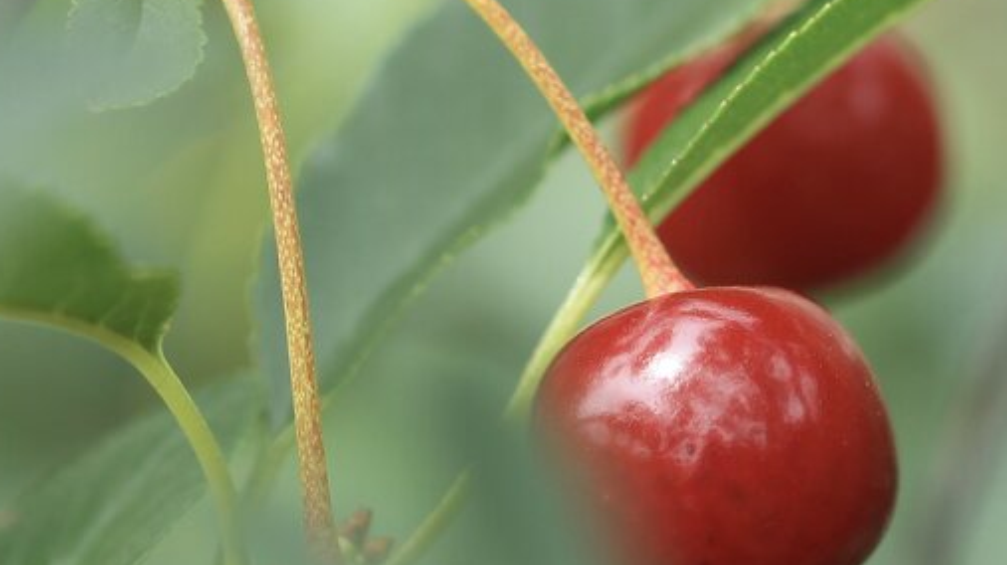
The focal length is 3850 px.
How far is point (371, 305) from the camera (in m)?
0.178
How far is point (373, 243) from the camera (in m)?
0.181
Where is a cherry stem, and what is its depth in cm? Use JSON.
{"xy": [283, 217], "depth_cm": 15.2}
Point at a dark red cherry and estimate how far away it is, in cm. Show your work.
Location: (719, 454)
Edge pixels: (574, 339), (856, 564)
Span in pixels = sqrt((856 - 574)**2 + (564 - 339)**2) = 361 px
True span ~ 1.5 cm
Distance from the camera = focal length * true span / span in pixels = 3850 * 1.5 / 361 = 16.0 cm
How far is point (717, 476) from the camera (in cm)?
15.6
